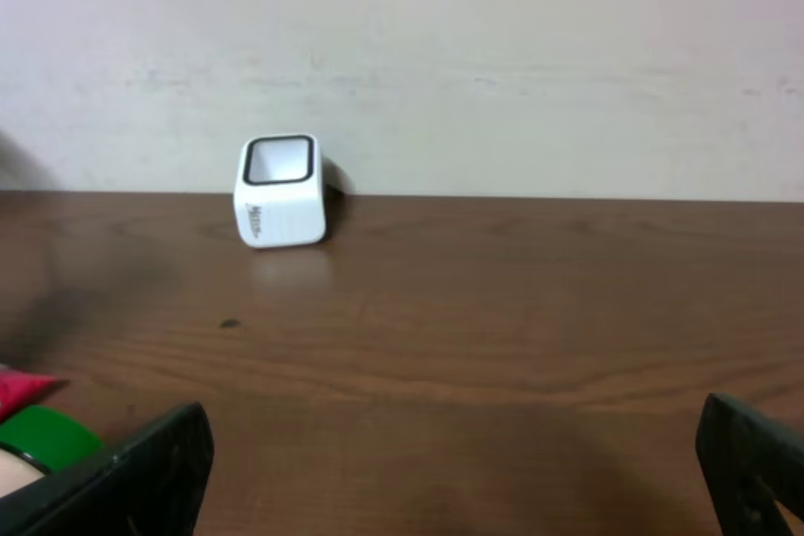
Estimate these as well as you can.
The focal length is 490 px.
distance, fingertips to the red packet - 14.2 in
